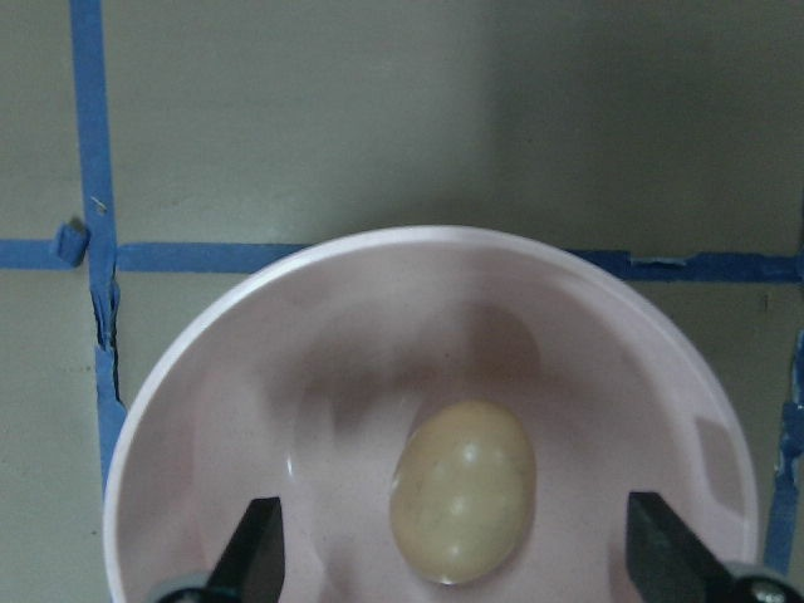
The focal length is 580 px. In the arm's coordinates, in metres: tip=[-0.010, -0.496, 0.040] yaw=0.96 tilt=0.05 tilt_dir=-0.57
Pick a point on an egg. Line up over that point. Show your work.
Egg: pixel (465, 476)
Spot straight below the gripper: (449, 504)
Offset right in the picture ~ 0.005 m
Offset up in the picture ~ 0.007 m
Picture right, in the arm's axes = (cos(yaw), sin(yaw)) = (cos(0.96), sin(0.96)) = (0.574, 0.819)
Picture up, in the arm's axes = (-sin(yaw), cos(yaw)) = (-0.819, 0.574)
Move = offset right * picture right + offset up * picture up = 0.005 * (0.574, 0.819) + 0.007 * (-0.819, 0.574) = (-0.003, 0.008) m
Target = tip + move = (-0.010, -0.496) + (-0.003, 0.008) = (-0.013, -0.488) m
Length of the move = sqrt((-0.003)**2 + 0.008**2) = 0.009 m
Lined up already (within 0.02 m)? 0.009 < 0.02, so yes
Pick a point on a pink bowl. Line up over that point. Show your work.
Pink bowl: pixel (294, 390)
Spot straight below the gripper: (449, 504)
Offset right in the picture ~ -0.048 m
Offset up in the picture ~ 0.026 m
Picture right, in the arm's axes = (cos(yaw), sin(yaw)) = (cos(0.96), sin(0.96)) = (0.574, 0.819)
Picture up, in the arm's axes = (-sin(yaw), cos(yaw)) = (-0.819, 0.574)
Move = offset right * picture right + offset up * picture up = -0.048 * (0.574, 0.819) + 0.026 * (-0.819, 0.574) = (-0.049, -0.024) m
Target = tip + move = (-0.010, -0.496) + (-0.049, -0.024) = (-0.059, -0.520) m
Length of the move = sqrt((-0.049)**2 + (-0.024)**2) = 0.055 m
Lined up already (within 0.02 m)? 0.055 >= 0.02, so no
